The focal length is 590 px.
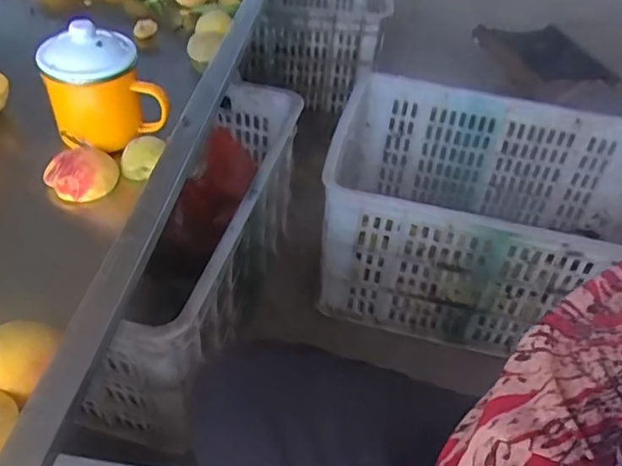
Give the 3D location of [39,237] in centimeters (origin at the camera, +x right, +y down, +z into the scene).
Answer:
(-27.4, 0.5, 59.6)

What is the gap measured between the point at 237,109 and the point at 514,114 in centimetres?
49.3

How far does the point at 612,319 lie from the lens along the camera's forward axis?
0.933 feet

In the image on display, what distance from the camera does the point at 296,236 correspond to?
3.777ft

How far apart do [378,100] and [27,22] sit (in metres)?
0.59

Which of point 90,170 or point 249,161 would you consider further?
point 249,161

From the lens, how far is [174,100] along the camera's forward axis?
2.789 ft

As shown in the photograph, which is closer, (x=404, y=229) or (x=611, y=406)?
(x=611, y=406)

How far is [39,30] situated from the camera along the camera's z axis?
88.8 centimetres

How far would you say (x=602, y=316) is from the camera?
29.0cm

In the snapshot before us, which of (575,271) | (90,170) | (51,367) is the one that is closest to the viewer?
(51,367)

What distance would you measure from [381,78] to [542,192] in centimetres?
39.5

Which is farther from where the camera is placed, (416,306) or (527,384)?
(416,306)

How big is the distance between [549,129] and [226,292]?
25.19 inches

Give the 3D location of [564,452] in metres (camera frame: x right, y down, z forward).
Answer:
(0.119, 0.103, 0.277)

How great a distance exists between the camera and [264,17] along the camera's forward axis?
1329mm

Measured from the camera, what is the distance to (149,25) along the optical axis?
2.748 feet

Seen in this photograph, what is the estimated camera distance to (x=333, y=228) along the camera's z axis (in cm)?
88.3

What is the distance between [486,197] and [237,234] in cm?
62.0

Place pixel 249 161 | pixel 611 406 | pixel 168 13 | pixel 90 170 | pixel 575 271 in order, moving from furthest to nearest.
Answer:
1. pixel 249 161
2. pixel 168 13
3. pixel 575 271
4. pixel 90 170
5. pixel 611 406

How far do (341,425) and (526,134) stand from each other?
859 mm

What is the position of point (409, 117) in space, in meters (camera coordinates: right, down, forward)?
(0.185, -0.216, 1.106)

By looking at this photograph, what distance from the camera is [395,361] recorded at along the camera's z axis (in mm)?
1016
